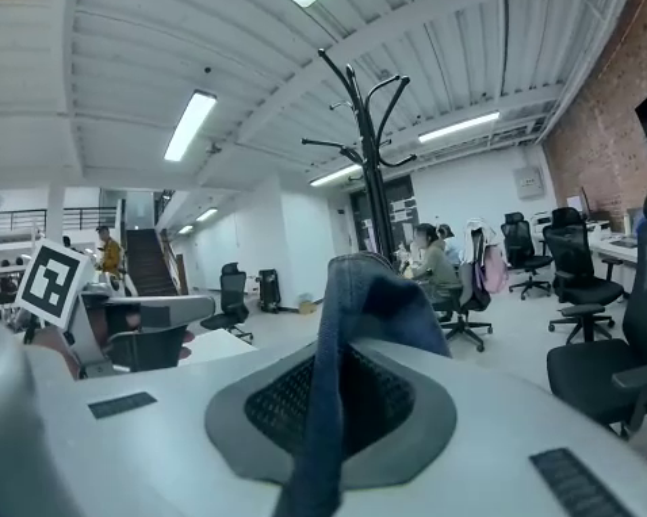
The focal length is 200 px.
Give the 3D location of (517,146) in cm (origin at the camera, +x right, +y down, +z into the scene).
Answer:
(391.0, -218.5, 272.3)

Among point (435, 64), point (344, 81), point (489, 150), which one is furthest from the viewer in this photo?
point (489, 150)

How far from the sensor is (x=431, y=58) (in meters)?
1.36

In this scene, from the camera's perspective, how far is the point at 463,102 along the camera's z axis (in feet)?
6.71

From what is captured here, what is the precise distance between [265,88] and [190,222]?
16.121 ft

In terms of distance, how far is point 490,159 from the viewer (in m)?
3.15

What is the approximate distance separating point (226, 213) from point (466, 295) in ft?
18.48

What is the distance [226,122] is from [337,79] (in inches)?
57.94

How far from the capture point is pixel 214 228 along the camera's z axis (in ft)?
18.96

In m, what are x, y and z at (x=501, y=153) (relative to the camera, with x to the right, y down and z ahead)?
(3.638, -2.091, 2.978)

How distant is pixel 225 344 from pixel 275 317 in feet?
9.85

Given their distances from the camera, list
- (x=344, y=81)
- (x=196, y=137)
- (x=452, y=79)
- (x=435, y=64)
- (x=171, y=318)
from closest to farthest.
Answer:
(x=171, y=318), (x=344, y=81), (x=435, y=64), (x=452, y=79), (x=196, y=137)

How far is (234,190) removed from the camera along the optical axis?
4.15 meters

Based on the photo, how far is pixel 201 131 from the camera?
222.4cm

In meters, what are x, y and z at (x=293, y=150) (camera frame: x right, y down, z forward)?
(-0.557, -1.873, 3.283)

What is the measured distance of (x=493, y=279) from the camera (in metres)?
1.45

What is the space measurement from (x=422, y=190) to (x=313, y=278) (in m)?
3.20

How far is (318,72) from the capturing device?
142.7cm

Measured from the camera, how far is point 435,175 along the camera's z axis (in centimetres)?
398.6

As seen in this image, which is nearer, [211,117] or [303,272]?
[211,117]

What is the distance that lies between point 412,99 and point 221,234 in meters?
5.60

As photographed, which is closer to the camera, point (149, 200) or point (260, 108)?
point (260, 108)

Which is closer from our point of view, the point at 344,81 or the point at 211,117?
the point at 344,81
